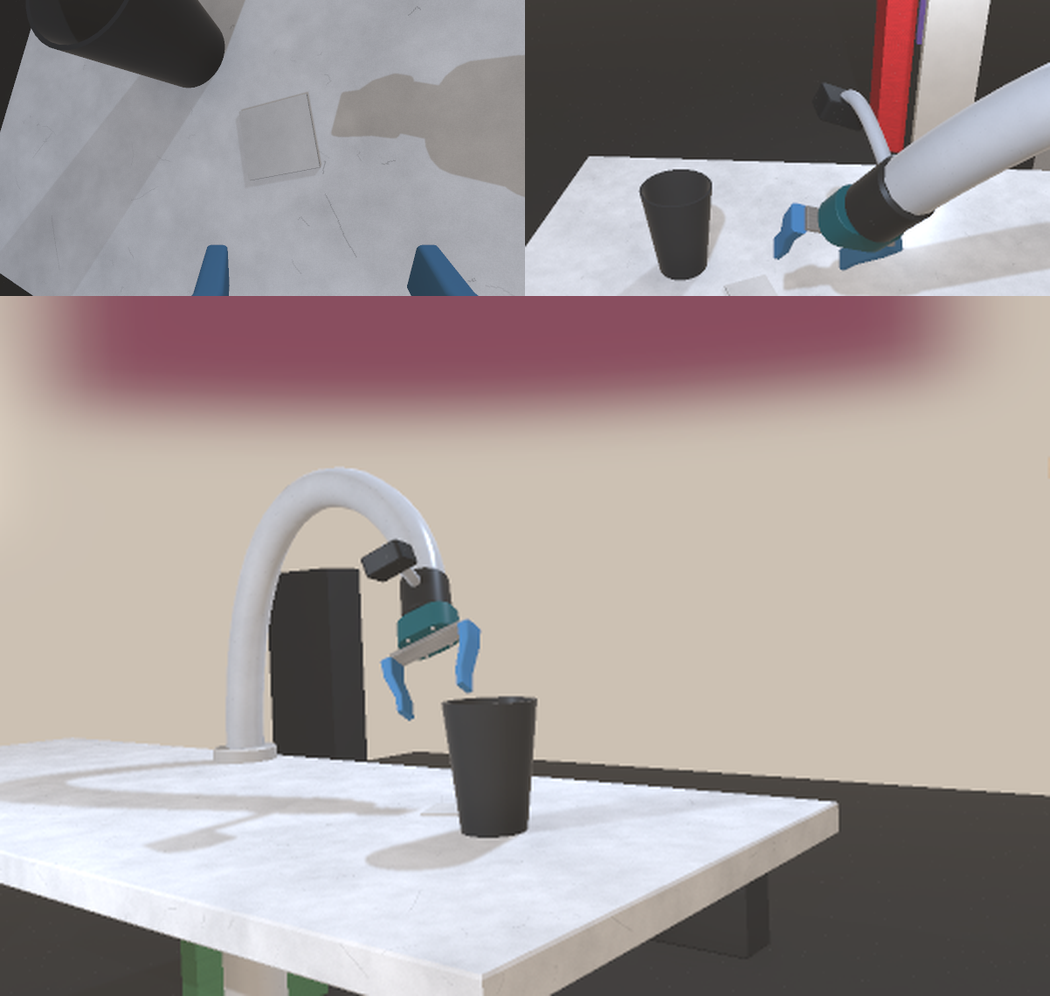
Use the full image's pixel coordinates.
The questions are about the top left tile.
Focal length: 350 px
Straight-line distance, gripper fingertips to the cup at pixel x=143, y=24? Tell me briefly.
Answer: The distance from the fingertips to the cup at pixel x=143, y=24 is 14.9 centimeters.
